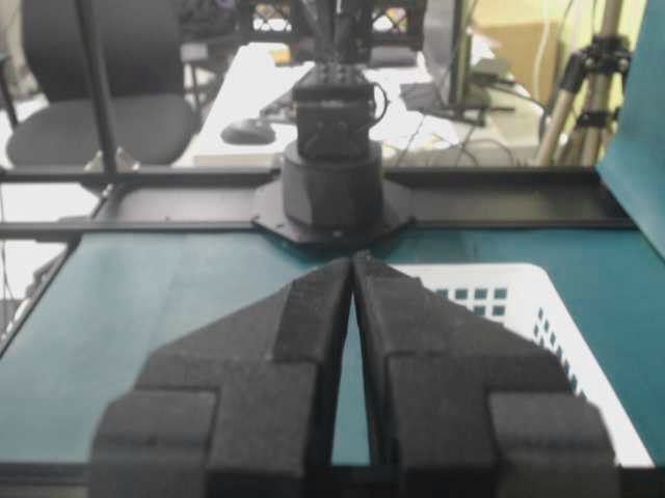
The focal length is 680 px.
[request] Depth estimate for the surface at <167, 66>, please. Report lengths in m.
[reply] Depth: 2.047 m.
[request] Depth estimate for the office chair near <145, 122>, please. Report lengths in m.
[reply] Depth: 1.917 m.
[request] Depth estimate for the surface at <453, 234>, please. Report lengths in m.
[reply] Depth: 0.811 m.
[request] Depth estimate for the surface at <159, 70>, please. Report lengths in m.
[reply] Depth: 2.043 m.
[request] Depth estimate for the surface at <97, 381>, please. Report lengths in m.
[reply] Depth: 0.584 m.
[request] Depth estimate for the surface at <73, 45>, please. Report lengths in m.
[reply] Depth: 1.977 m.
